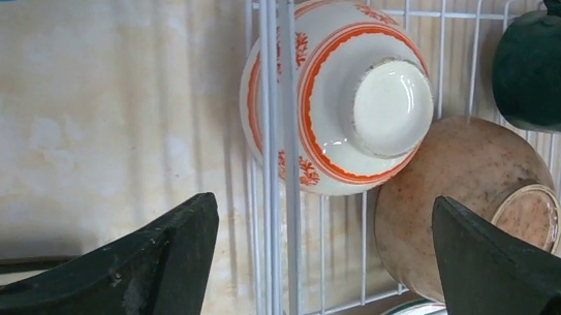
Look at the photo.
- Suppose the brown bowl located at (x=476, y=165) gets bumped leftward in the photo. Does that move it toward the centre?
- Yes
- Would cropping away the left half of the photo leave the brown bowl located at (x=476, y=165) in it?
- Yes
